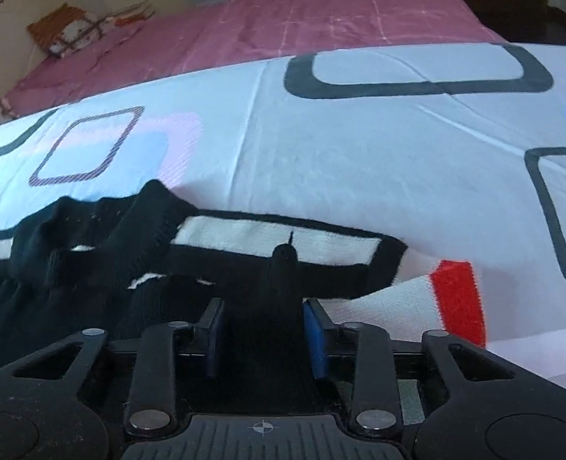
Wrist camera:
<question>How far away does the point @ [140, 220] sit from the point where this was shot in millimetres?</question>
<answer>230</answer>
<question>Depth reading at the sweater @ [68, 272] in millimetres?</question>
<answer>214</answer>
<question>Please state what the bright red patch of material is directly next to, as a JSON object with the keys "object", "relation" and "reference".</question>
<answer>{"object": "red patch of material", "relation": "next to", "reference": "white section of fabric"}</answer>
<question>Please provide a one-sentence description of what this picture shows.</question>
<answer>A rumpled black garment with white and red sections lies on a pale sheet printed with rounded rectangular outlines, with pink fabric visible in the background.</answer>
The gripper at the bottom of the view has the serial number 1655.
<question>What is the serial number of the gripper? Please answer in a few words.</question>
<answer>1655</answer>
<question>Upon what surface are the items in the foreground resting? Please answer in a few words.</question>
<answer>A white patterned sheet</answer>
